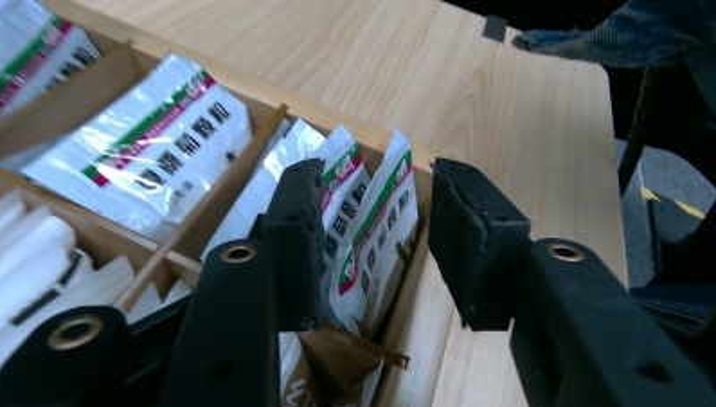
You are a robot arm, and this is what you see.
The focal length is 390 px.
(1) depth of the surface at column 198, row 56
Answer in centimetres.
Solution: 16 cm.
(2) Out of the surface at column 551, row 373 and the surface at column 398, row 107, which is closer in?
Solution: The surface at column 551, row 373.
(3) Depth estimate for the surface at column 301, row 206, please. Answer in centimetres.
Solution: 8 cm.
(4) Say how far the surface at column 551, row 373 is from the surface at column 652, row 15. Answer in centimetres.
Solution: 15 cm.
(5) From the camera, how far is the surface at column 101, row 310 in centimetres?
Solution: 6 cm.
(6) The surface at column 652, row 15 vs the surface at column 218, row 299: how much deeper into the scene is the first in centimetres?
Solution: 9 cm.
(7) What's the as-the-crow-flies distance from the surface at column 218, row 299 to the surface at column 398, row 107 in centimetres?
Solution: 24 cm.
